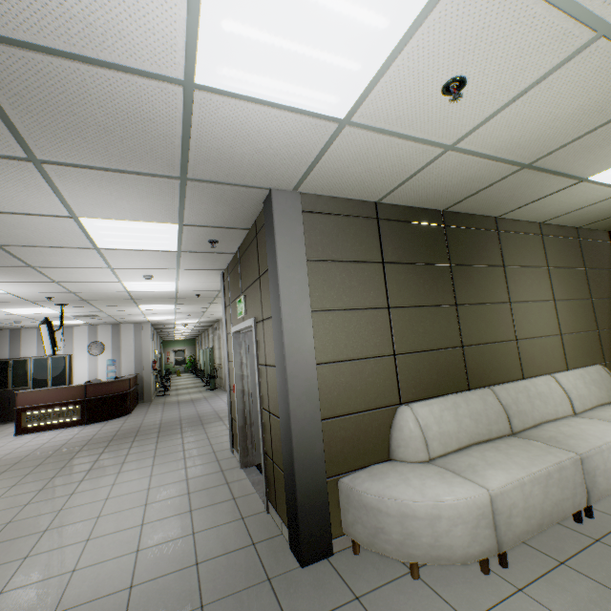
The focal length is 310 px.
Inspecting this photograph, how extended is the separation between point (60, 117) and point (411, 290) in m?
3.26

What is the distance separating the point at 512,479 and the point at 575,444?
1.11 metres

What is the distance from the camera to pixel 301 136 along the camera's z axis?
220 cm

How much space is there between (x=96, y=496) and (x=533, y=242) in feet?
23.4

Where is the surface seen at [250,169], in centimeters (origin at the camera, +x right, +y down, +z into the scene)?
(-46, -114, 256)

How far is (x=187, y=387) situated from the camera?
17.0 m

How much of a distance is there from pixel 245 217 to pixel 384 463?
2932 mm

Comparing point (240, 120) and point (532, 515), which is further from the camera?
point (532, 515)

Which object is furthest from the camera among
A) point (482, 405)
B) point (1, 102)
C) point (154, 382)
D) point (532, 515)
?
point (154, 382)

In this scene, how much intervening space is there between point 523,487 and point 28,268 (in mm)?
6594

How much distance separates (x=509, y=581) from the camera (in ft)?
7.14

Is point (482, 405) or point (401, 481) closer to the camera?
point (401, 481)

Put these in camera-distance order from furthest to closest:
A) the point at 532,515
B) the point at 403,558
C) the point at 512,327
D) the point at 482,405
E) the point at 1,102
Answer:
the point at 512,327, the point at 482,405, the point at 532,515, the point at 403,558, the point at 1,102

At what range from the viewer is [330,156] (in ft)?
8.11

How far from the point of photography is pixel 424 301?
348 centimetres

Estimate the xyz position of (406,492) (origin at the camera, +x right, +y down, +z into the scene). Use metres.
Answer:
(0.78, 1.44, 2.36)

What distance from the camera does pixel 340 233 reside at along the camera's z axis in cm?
317

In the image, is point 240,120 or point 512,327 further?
point 512,327

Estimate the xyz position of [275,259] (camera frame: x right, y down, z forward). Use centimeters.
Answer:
(-28, -43, 285)

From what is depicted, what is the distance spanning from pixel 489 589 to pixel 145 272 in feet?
19.0

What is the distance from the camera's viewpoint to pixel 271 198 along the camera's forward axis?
2.90m

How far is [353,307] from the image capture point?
3.10m

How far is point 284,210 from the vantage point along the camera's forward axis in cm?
291
